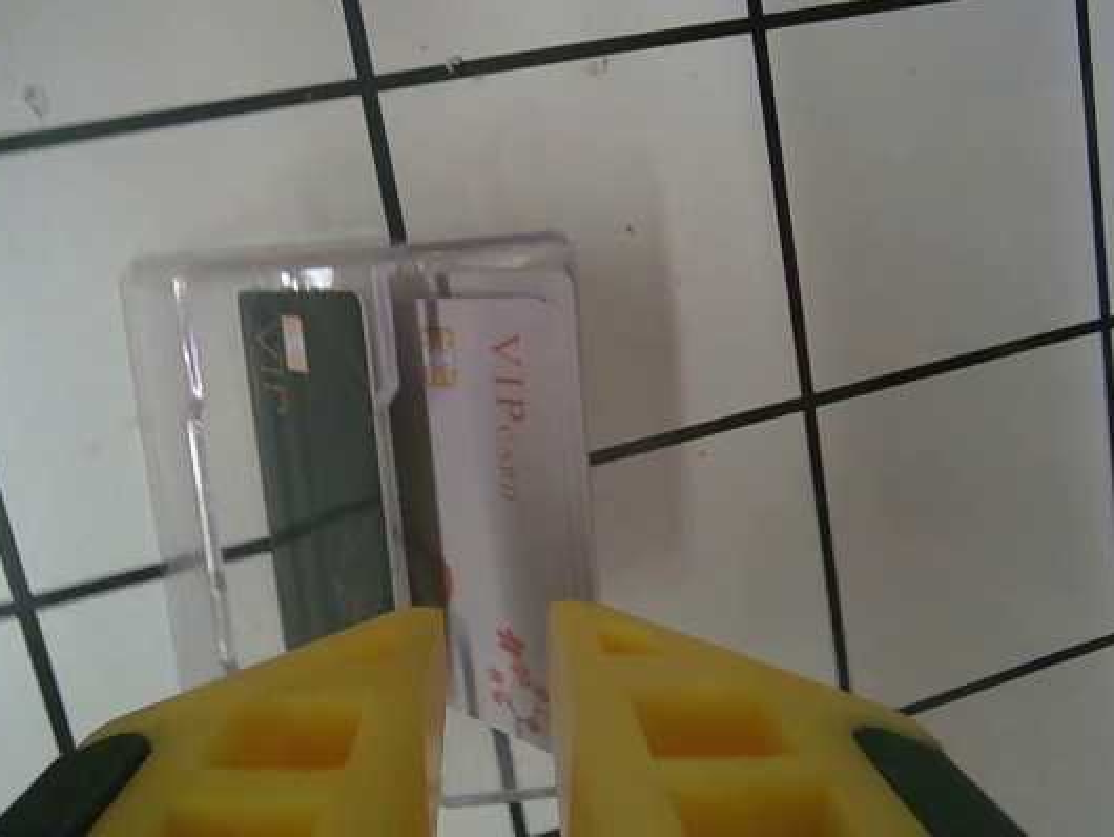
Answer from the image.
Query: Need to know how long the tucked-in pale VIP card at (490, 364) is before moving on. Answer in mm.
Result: 85 millimetres, roughly.
